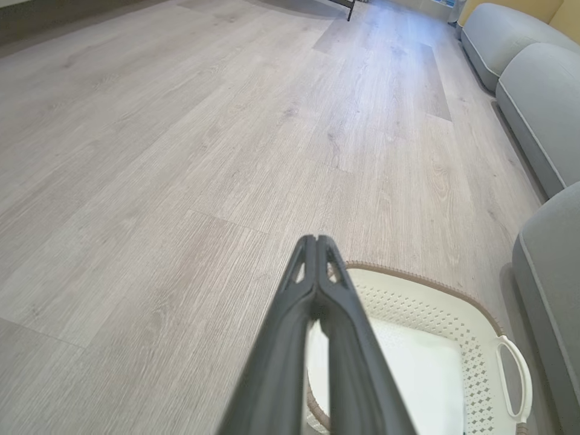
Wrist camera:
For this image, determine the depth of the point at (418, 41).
roughly 2021 mm

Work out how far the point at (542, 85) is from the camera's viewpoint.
roughly 1053 mm

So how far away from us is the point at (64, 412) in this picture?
roughly 411 mm

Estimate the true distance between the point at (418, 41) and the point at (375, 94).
roughly 1214 mm

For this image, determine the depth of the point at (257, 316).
roughly 534 mm

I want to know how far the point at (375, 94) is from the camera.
roughly 1253 mm

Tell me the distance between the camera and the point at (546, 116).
roughly 978 mm

